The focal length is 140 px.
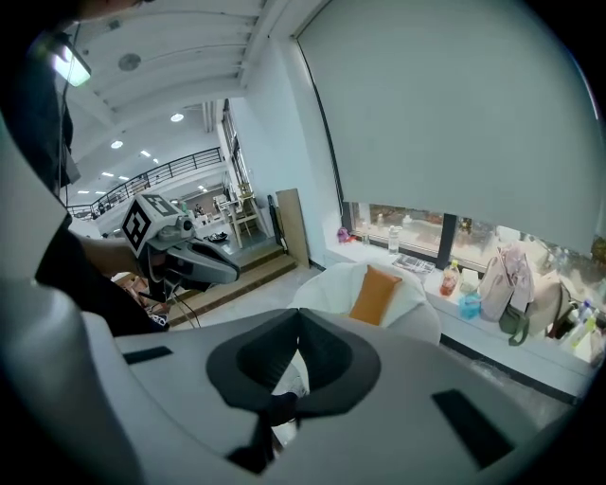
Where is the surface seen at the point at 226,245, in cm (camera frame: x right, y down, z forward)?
(-149.8, 11.4, 262.6)

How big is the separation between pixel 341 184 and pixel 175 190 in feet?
25.523

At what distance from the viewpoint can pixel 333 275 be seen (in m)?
0.976

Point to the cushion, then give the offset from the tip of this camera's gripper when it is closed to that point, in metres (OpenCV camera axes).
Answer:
(375,296), offset (0.398, 0.248, 0.585)

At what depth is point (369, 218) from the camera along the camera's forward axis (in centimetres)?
140.5

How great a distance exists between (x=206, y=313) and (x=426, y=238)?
7.731 feet

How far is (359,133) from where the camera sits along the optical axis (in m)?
0.873

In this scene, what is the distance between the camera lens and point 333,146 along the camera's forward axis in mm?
1133

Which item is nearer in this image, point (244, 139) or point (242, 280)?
point (242, 280)

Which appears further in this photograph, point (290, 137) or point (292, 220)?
point (292, 220)

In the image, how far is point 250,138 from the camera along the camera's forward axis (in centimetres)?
204.6

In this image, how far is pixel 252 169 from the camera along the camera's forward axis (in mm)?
2479

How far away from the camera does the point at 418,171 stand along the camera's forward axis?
2.120ft

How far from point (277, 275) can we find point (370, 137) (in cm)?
173.6

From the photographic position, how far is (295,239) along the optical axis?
75.38 inches

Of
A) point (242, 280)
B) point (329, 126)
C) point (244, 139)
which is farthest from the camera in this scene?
point (244, 139)

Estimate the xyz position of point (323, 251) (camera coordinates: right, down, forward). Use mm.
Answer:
(218, 121, 1492)

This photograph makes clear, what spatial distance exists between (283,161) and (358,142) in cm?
86.4
